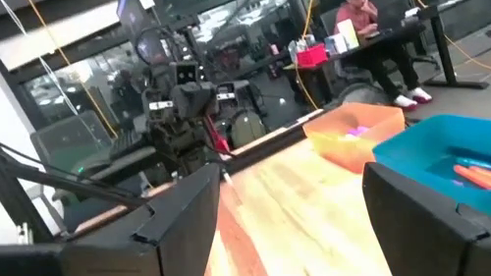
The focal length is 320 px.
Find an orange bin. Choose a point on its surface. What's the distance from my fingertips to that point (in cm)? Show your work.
Where the fingertips would meet: at (295, 175), depth ~ 10.9 cm
Orange bin: at (343, 148), depth ~ 53.7 cm
Ahead = object depth - fingertip depth = 53.7 - 10.9 = 42.8 cm
Right of the fingertips ~ 12.2 cm
Down from the fingertips ~ 2.8 cm
Straight-line distance = sqrt(ahead**2 + right**2 + down**2) = sqrt(42.8**2 + 12.2**2 + 2.8**2) = 44.6 cm
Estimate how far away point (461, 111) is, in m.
2.460
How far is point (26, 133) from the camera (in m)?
3.134
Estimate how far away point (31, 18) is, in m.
3.111
